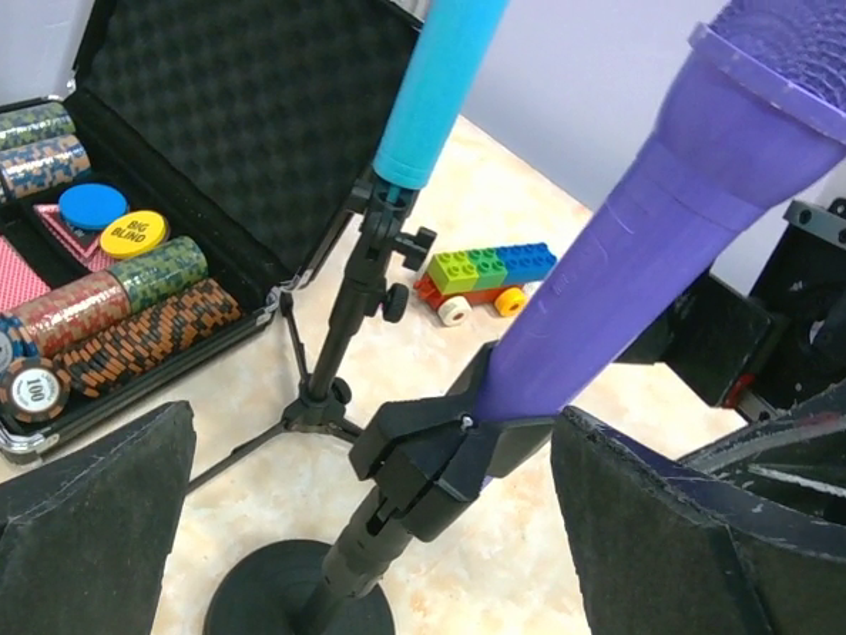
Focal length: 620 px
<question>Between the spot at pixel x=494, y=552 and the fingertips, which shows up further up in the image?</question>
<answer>The fingertips</answer>
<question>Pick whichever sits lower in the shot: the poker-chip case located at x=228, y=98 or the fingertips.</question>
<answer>The fingertips</answer>
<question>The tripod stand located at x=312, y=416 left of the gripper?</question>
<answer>Yes</answer>
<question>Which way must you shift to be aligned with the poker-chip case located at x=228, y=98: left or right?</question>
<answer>left</answer>
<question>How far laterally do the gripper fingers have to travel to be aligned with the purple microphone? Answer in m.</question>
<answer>0.093 right</answer>
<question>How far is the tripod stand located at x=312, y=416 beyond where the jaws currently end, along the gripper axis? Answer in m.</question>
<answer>0.146</answer>
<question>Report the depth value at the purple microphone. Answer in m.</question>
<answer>0.129</answer>
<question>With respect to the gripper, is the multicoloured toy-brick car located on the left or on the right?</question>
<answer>right</answer>
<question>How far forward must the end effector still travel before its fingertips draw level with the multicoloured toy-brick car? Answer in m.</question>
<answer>0.312</answer>
